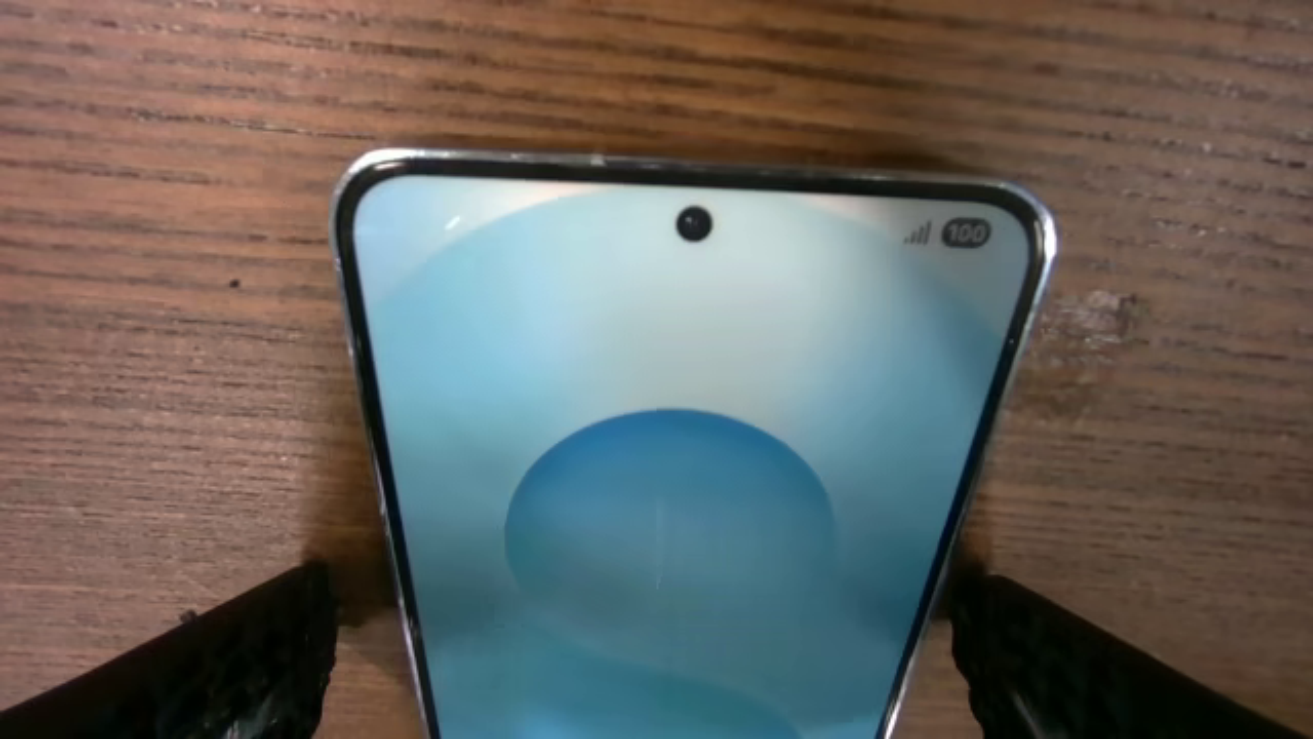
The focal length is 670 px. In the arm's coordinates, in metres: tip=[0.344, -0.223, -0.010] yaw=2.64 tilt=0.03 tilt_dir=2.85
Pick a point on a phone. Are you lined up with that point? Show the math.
Phone: pixel (686, 349)
Where the gripper would land: (650, 607)
Gap right in the picture ≈ 0.003 m
Gap up in the picture ≈ 0.044 m
Picture right, in the arm's axes = (cos(yaw), sin(yaw)) = (cos(2.64), sin(2.64)) = (-0.877, 0.481)
Picture up, in the arm's axes = (-sin(yaw), cos(yaw)) = (-0.481, -0.877)
Move = gap right × picture right + gap up × picture up = 0.003 × (-0.877, 0.481) + 0.044 × (-0.481, -0.877) = (-0.024, -0.037) m
Target = tip + move = (0.344, -0.223) + (-0.024, -0.037) = (0.320, -0.260) m
Distance to move = √((-0.024)² + (-0.037)²) = 0.044 m
Lined up (within 0.02 m)? 0.044 ≥ 0.02, so no
